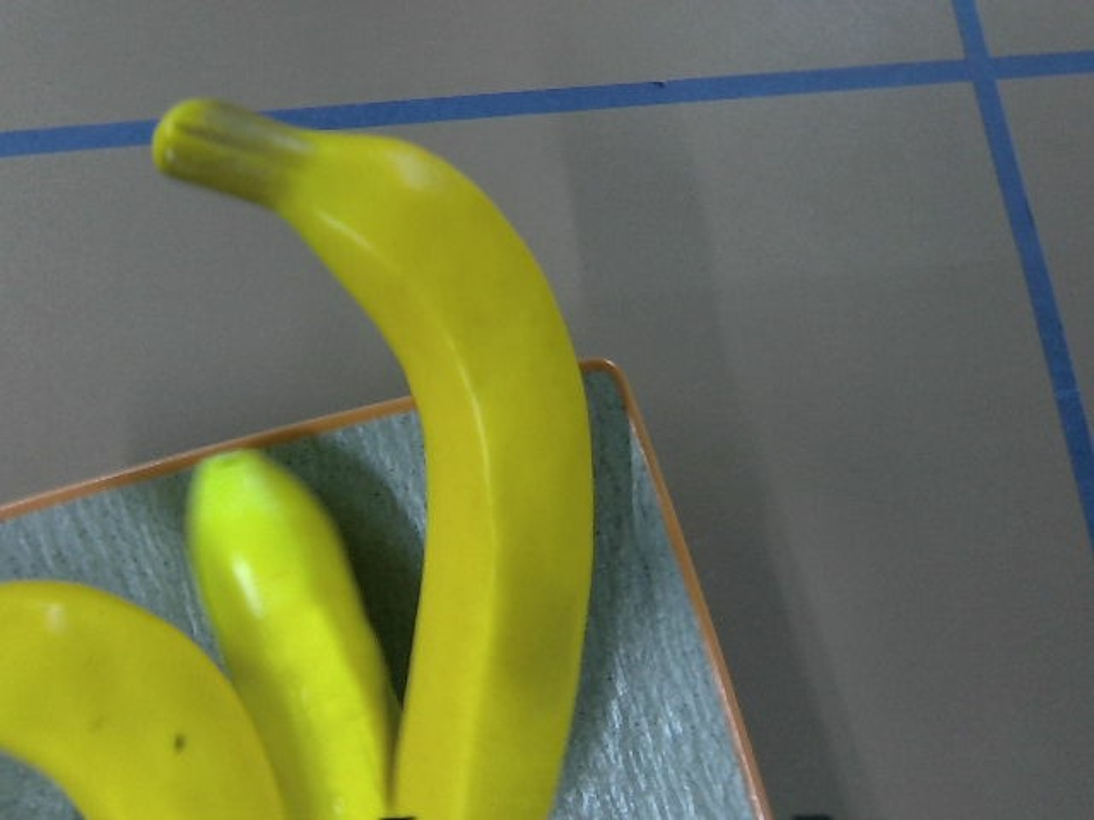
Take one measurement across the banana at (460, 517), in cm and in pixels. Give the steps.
Physical span ≈ 15.9 cm
Endpoints: (319, 132), (557, 779)
Span in the image = sqrt((557 - 319)^2 + (779 - 132)^2) = 689 px
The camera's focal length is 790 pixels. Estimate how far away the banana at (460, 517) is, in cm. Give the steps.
Depth = focal length * physical span / span in the image = 790 * 15.9 / 689 = 18.2 cm
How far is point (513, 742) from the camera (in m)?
0.177
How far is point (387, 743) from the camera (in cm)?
19.0
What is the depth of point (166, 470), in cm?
21.7
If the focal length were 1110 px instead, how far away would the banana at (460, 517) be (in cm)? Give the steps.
Depth = focal length * physical span / span in the image = 1110 * 15.9 / 689 = 25.6 cm
